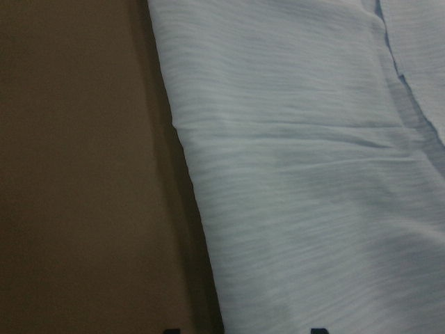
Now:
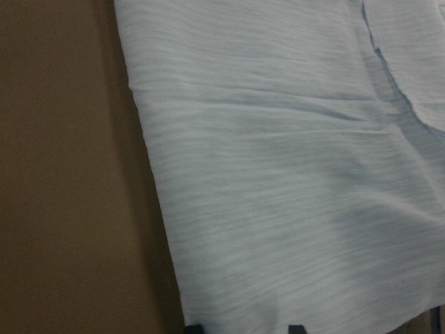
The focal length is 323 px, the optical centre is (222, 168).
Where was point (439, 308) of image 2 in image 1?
out of view
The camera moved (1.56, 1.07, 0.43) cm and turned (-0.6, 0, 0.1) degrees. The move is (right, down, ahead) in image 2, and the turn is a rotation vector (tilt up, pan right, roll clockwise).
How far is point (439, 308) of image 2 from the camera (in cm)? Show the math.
Same point in image 1: out of view, so can't triangulate
Estimated depth ≈ 20.8 cm
